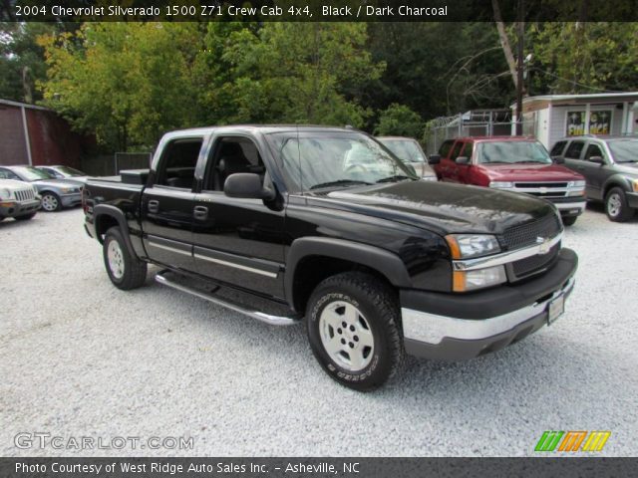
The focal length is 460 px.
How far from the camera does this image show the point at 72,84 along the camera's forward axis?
1850 centimetres

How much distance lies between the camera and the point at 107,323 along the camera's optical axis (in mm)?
4742

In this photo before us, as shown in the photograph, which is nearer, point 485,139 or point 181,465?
point 181,465

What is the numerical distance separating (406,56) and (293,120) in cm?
1852

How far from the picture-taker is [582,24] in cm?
2180

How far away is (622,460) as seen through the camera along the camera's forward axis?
2545 mm

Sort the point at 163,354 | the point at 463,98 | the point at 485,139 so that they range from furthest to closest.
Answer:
the point at 463,98, the point at 485,139, the point at 163,354

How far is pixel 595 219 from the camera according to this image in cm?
988

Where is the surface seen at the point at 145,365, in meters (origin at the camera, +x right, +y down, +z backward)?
(-1.43, 1.05, -3.79)

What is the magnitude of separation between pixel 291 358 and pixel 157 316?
5.97 ft

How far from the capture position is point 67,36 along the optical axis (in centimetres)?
1917

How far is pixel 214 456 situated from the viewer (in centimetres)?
269

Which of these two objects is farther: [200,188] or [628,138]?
[628,138]

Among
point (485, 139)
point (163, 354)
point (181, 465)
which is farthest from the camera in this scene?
point (485, 139)

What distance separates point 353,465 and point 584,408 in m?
1.62

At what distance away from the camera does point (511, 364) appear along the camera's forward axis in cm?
361

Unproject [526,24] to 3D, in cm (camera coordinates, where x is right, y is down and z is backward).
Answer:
(1313, -1357, -2905)

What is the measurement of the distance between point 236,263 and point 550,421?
257 centimetres

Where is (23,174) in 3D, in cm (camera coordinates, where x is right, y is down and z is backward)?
(-899, -196, -1399)

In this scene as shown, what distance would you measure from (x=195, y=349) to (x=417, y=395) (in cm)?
199

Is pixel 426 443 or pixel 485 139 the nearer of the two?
pixel 426 443

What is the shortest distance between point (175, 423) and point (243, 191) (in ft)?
5.38

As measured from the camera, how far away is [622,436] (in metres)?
2.73
